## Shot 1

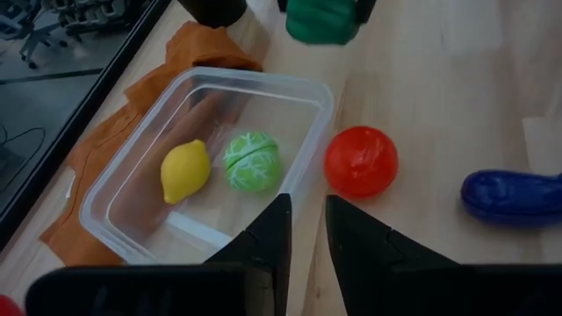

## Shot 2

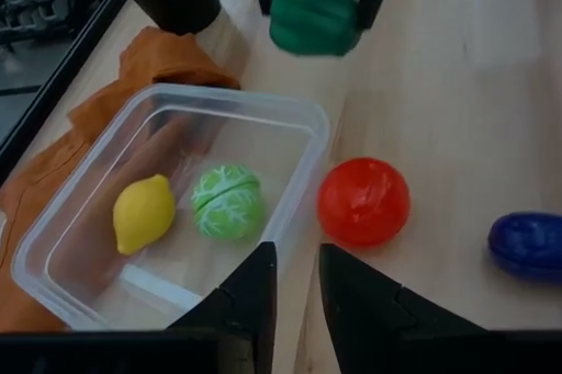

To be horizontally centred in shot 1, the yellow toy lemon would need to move right.
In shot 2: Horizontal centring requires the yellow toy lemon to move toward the right.
